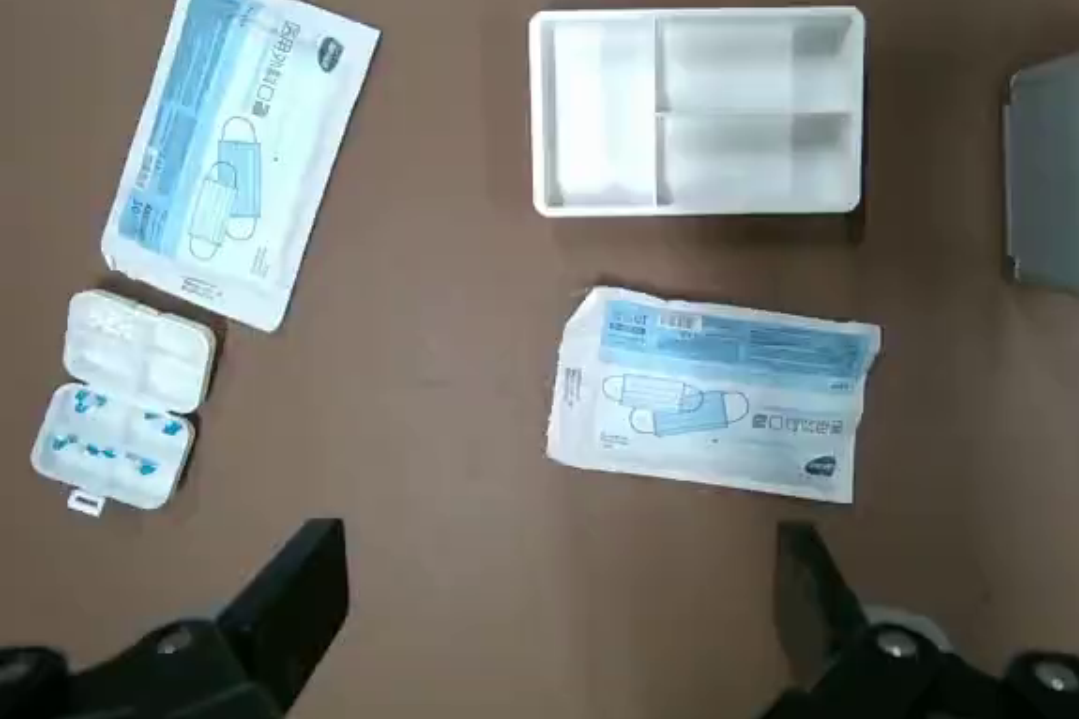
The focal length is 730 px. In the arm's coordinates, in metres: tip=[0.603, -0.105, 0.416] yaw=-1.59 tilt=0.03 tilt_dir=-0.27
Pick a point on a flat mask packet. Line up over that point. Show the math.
Flat mask packet: pixel (714, 389)
Going straight down, the gripper lands at: (597, 311)
Offset right in the picture ~ 0.089 m
Offset up in the picture ~ -0.061 m
Picture right, in the arm's axes = (cos(yaw), sin(yaw)) = (cos(-1.59), sin(-1.59)) = (-0.019, -1.000)
Picture up, in the arm's axes = (-sin(yaw), cos(yaw)) = (1.000, -0.019)
Move = offset right * picture right + offset up * picture up = 0.089 * (-0.019, -1.000) + (-0.061) * (1.000, -0.019) = (-0.063, -0.088) m
Goal = tip + move = (0.603, -0.105) + (-0.063, -0.088) = (0.540, -0.193) m
Length of the move = sqrt((-0.063)**2 + (-0.088)**2) = 0.108 m
Lined up to begin with (within 0.02 m)? 0.108 >= 0.02, so no
